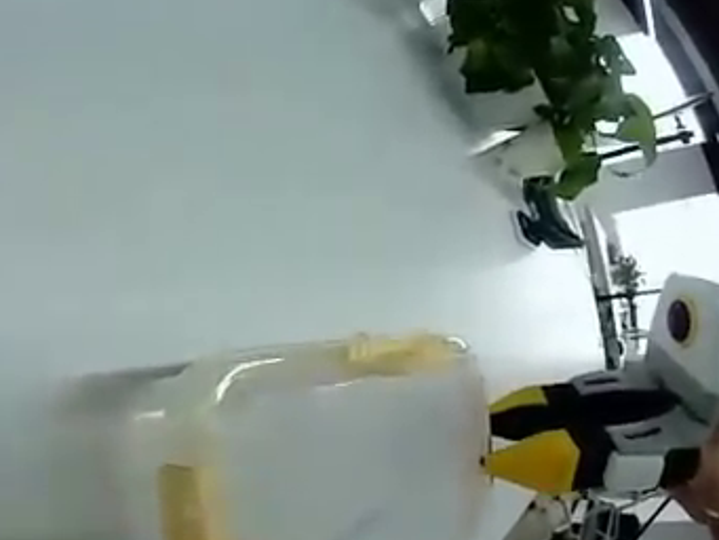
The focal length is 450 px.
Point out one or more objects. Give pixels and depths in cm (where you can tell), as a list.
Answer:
- potted green plant (549,28)
- clear plastic container (327,460)
- white table (32,176): 13.9 cm

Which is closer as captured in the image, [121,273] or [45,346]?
[45,346]

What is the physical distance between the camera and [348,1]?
43.7cm

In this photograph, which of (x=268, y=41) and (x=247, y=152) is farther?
(x=268, y=41)

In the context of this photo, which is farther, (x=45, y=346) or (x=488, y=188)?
(x=488, y=188)

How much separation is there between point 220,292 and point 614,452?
0.695ft

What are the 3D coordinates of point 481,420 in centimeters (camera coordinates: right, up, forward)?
(7.4, -8.3, 24.3)

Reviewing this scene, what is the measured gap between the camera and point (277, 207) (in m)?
0.246

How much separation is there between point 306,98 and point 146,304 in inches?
7.88

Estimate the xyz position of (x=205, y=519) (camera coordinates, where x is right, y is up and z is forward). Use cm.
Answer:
(-3.7, -6.2, 9.4)

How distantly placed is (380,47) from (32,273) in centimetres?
42.8

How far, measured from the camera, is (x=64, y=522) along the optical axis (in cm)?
11.1

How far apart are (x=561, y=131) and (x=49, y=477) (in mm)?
646

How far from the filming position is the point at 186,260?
0.188m

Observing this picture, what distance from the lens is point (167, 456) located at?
0.149 m

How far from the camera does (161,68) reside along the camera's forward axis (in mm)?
206

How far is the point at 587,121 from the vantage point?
1.662 ft

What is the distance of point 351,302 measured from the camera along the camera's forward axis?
276mm
